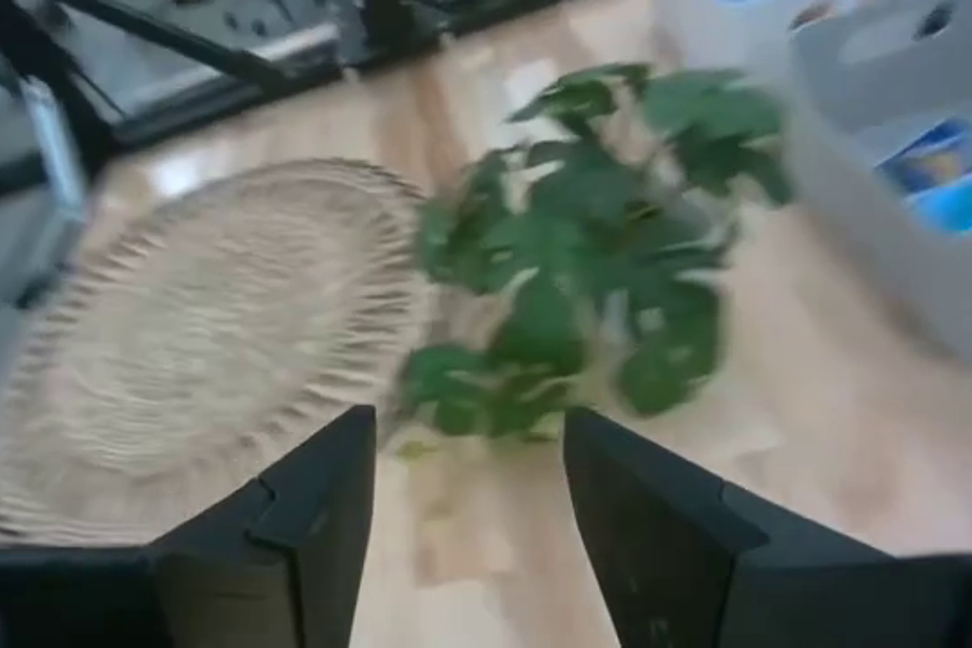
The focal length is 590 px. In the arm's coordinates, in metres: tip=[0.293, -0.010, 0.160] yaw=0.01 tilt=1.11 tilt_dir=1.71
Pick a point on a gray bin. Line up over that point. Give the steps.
Gray bin: pixel (884, 81)
Going straight down, the gripper lands: below the image
Error right in the image ≈ 0.249 m
Error up in the image ≈ 0.288 m
Image right, in the arm's axes = (cos(yaw), sin(yaw)) = (cos(0.01), sin(0.01)) = (1.000, 0.010)
Image up, in the arm's axes = (-sin(yaw), cos(yaw)) = (-0.010, 1.000)
Move = error right × image right + error up × image up = 0.249 × (1.000, 0.010) + 0.288 × (-0.010, 1.000) = (0.246, 0.290) m
Target = tip + move = (0.293, -0.010) + (0.246, 0.290) = (0.539, 0.280) m
Length of the move = √(0.246² + 0.290²) = 0.380 m
Lined up to begin with (within 0.02 m)? 0.380 ≥ 0.02, so no
